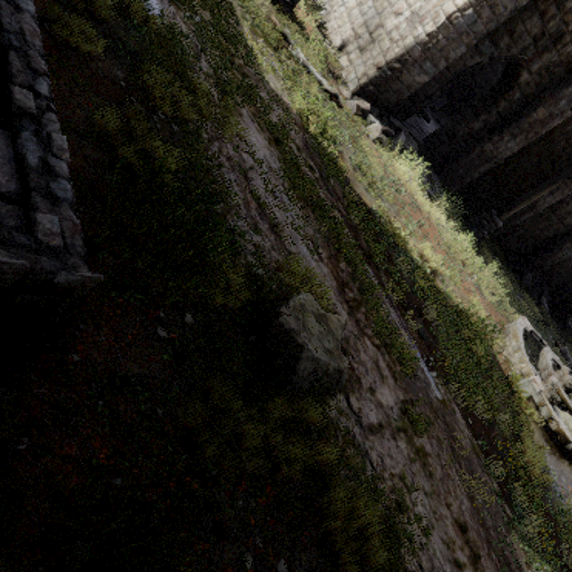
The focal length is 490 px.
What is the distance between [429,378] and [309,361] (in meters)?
3.39

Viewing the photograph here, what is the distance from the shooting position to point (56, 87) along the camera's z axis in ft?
18.8

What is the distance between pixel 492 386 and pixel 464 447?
3.07 metres

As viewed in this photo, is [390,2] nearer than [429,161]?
Yes

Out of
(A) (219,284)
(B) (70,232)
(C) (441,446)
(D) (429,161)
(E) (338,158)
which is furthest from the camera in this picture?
(D) (429,161)

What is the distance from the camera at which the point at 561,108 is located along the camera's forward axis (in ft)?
51.3

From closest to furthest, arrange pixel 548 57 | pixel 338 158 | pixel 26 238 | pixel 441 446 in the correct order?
pixel 26 238, pixel 441 446, pixel 338 158, pixel 548 57

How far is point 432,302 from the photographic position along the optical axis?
1051cm

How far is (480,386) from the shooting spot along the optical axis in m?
9.62

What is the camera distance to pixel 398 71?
1405 centimetres

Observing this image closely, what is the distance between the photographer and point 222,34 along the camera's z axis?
9730 mm

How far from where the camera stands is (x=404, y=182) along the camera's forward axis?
13506mm

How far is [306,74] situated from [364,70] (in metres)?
3.19

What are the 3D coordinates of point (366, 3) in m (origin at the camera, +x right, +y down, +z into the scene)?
(2.76, -9.40, 16.30)

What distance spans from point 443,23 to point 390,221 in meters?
6.32

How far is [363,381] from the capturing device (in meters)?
6.80

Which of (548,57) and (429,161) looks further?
(429,161)

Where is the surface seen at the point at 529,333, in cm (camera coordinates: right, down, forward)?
(745, 147, 1415)

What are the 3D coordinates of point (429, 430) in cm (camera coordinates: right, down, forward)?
(223, 223, 733)

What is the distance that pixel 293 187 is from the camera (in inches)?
333

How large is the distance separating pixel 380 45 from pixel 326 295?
10469mm

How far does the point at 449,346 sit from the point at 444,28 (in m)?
9.00
